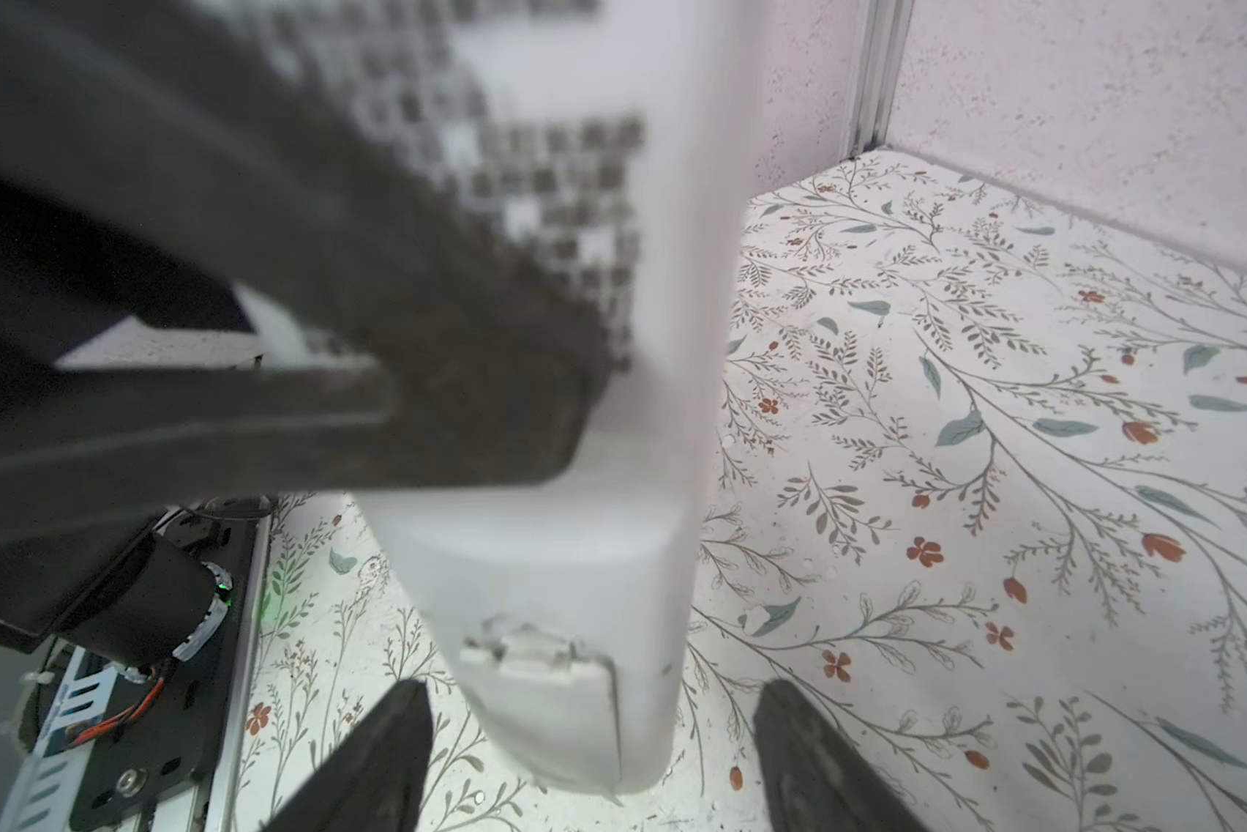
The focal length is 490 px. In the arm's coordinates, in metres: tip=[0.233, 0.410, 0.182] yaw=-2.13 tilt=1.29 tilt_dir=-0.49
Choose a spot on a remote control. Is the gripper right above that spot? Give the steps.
Remote control: pixel (551, 579)
Where the gripper would land: (589, 707)
Gap right in the image ≈ 0.005 m (measured parallel to the ground, though from here the point appears left of the landing spot)
Gap up in the image ≈ 0.000 m
Image right, in the arm's axes = (cos(yaw), sin(yaw)) = (cos(-2.13), sin(-2.13)) = (-0.531, -0.848)
Image up, in the arm's axes = (-sin(yaw), cos(yaw)) = (0.848, -0.531)
Move = gap right * image right + gap up * image up = 0.005 * (-0.531, -0.848) + 0.000 * (0.848, -0.531) = (-0.003, -0.004) m
Goal = tip + move = (0.233, 0.410) + (-0.003, -0.004) = (0.230, 0.406) m
Length of the move = sqrt((-0.003)^2 + (-0.004)^2) = 0.005 m
Lined up (within 0.02 m)? 0.005 < 0.02, so yes
